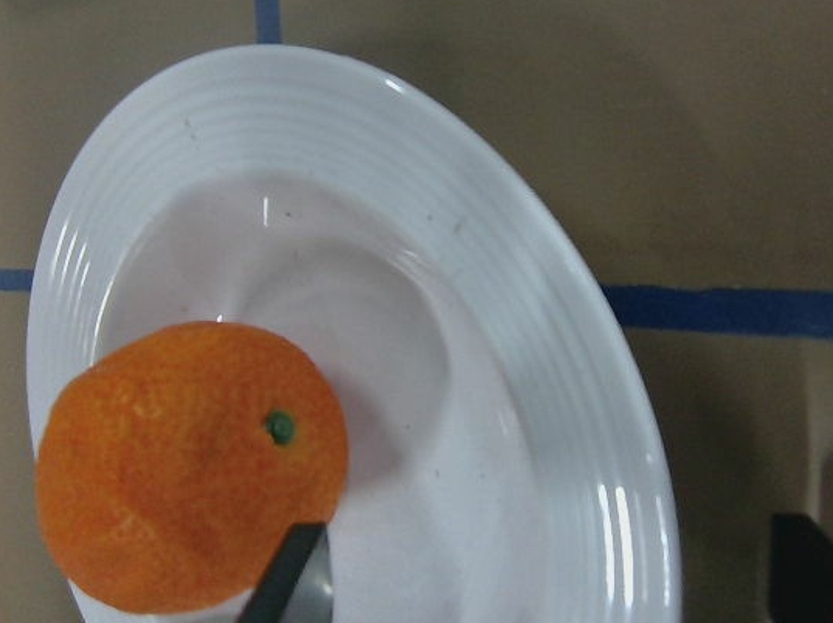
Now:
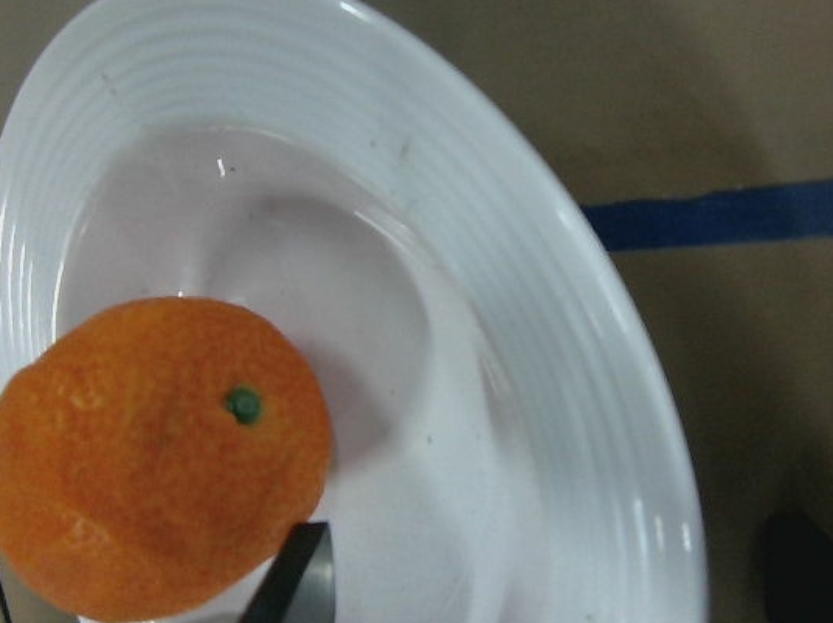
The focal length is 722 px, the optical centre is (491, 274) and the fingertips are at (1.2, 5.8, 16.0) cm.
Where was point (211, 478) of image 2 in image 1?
[249, 490]
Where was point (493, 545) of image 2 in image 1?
[486, 576]
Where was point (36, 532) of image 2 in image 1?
[85, 523]
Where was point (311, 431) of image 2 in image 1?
[334, 456]
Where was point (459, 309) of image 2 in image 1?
[482, 362]
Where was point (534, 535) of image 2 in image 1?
[527, 569]
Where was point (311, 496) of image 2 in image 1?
[327, 514]
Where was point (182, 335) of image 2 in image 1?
[233, 360]
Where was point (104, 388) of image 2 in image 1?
[165, 401]
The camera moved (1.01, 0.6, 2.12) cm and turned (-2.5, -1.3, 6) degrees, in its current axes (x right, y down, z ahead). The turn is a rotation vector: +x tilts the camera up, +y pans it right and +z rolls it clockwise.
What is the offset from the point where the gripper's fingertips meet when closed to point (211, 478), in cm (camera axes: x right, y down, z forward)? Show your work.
In image 1: (249, 490)
Lens distortion: small
With the camera's turn undone = (249, 490) rotated by (2.5, 1.3, -6) degrees = (292, 477)
Shift in x = 292 - 211 = 81 px
Pixels from centre = 292 - 491 = -199 px
Depth = (focal length × move right - pixels from centre × move ahead) / shift = (722 × 1.01 - (-199) × 2.12) / 81 = (729.22 - (-421.88)) / 81 = 1151.1 / 81 = 14.2 cm
Right of the camera = (x - centre x) × depth / focal length = (211 - 491) × 14.2 / 722 = -5.5 cm
Down from the camera = (y - centre y) × depth / focal length = (478 - 274) × 14.2 / 722 = 4.0 cm
From the fingertips = (right, down, depth) - fingertips = (-5.5, 4.0, 14.2) - (1.2, 5.8, 16.0) = (-6.7, -1.8, -1.8) cm
Would closing now pinch that exact spot? no
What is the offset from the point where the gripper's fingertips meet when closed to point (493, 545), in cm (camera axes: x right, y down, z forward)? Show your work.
In image 1: (486, 576)
Lens distortion: small
With the camera's turn undone = (486, 576) rotated by (2.5, 1.3, -6) degrees = (532, 538)
Shift in x = 532 - 493 = 39 px
Pixels from centre = 532 - 491 = 41 px
Depth = (focal length × move right - pixels from centre × move ahead) / shift = (722 × 1.01 - 41 × 2.12) / 39 = (729.22 - 86.92) / 39 = 642.3 / 39 = 16.5 cm
Right of the camera = (x - centre x) × depth / focal length = (493 - 491) × 16.5 / 722 = 0.0 cm
Down from the camera = (y - centre y) × depth / focal length = (545 - 274) × 16.5 / 722 = 6.2 cm
From the fingertips = (right, down, depth) - fingertips = (0.0, 6.2, 16.5) - (1.2, 5.8, 16.0) = (-1.2, 0.4, 0.5) cm
Would closing now pinch that exact spot? yes
